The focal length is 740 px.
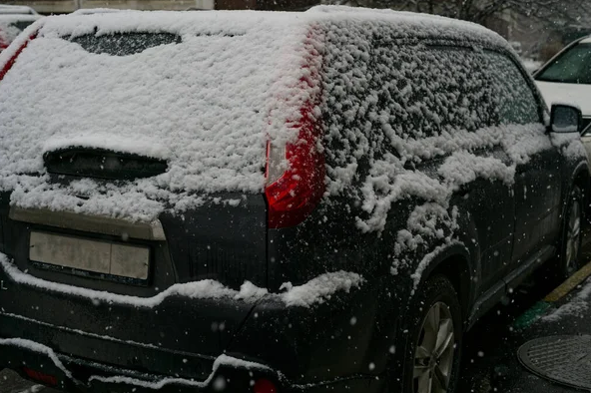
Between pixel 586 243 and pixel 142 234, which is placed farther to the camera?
pixel 586 243

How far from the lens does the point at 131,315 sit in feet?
8.24

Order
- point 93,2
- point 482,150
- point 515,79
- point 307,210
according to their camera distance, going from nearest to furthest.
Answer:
1. point 307,210
2. point 482,150
3. point 515,79
4. point 93,2

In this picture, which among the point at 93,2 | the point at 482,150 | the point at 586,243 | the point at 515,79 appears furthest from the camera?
the point at 93,2

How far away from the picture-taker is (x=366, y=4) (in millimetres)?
15932

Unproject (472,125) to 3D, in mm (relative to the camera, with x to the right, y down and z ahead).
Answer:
(890, -359, 3704)

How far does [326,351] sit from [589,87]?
7328mm

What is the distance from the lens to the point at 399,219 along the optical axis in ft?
9.05

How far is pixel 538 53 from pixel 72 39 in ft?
107

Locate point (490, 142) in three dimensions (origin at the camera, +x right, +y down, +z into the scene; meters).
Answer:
(1.02, -0.28, 3.85)

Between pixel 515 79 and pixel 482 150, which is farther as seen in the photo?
pixel 515 79

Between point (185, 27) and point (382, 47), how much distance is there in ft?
2.56

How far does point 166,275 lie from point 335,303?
0.58m

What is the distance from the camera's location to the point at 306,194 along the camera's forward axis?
238cm

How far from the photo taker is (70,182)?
105 inches

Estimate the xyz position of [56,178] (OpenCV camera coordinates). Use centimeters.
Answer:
(-88, -7, 271)

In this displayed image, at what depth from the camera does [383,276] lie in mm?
2649

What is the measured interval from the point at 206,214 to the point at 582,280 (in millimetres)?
4078

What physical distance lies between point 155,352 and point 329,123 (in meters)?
0.98

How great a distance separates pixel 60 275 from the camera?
2.68 metres

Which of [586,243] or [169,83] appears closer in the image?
[169,83]

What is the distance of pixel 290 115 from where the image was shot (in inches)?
94.7

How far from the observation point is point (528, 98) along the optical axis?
480 centimetres
